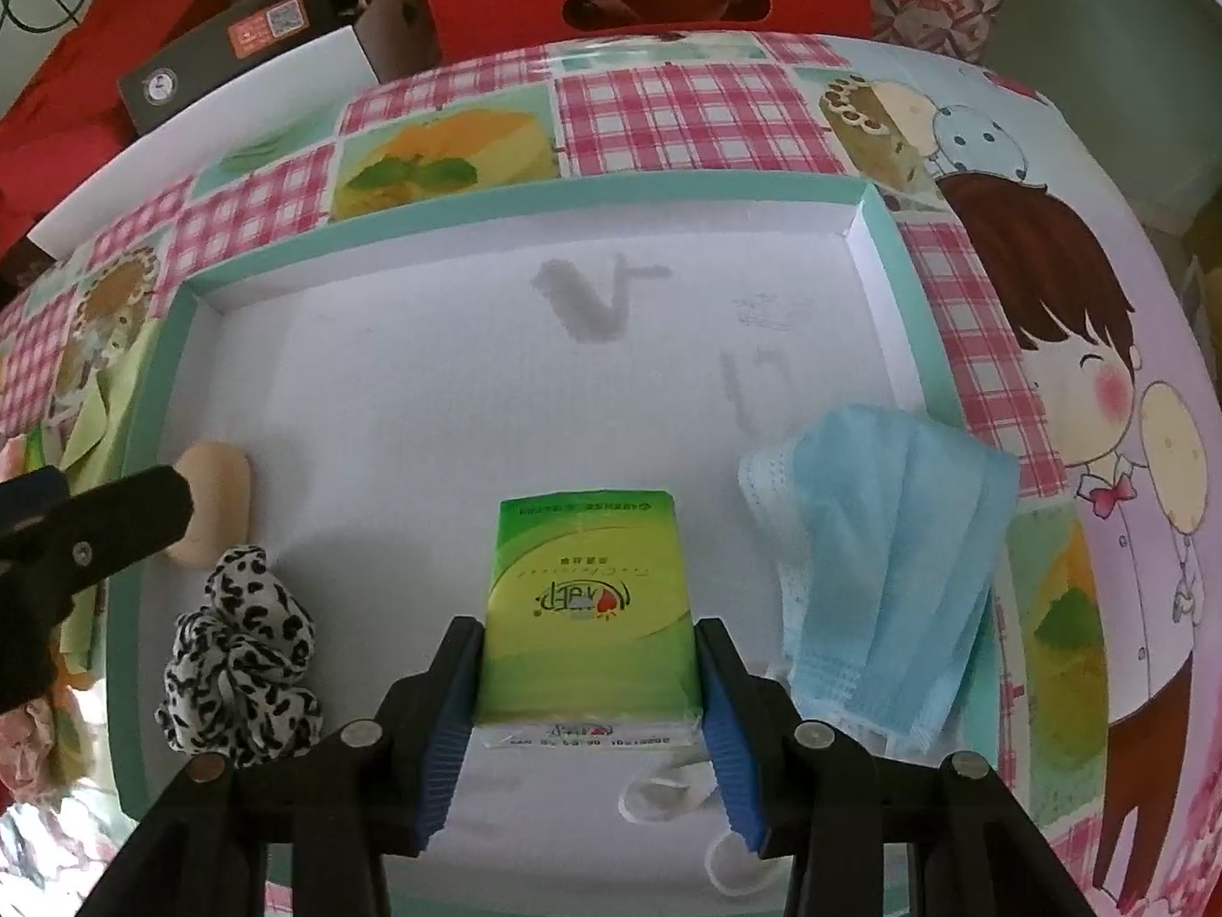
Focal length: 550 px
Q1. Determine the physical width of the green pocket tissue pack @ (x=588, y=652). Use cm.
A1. around 4.3 centimeters

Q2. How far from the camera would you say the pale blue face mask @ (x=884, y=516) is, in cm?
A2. around 11.4 centimeters

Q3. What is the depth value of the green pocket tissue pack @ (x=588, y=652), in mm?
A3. around 105 millimeters

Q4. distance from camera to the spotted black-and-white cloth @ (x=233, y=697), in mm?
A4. around 129 millimeters

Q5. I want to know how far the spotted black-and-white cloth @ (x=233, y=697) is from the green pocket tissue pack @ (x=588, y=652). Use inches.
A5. around 4.3 inches

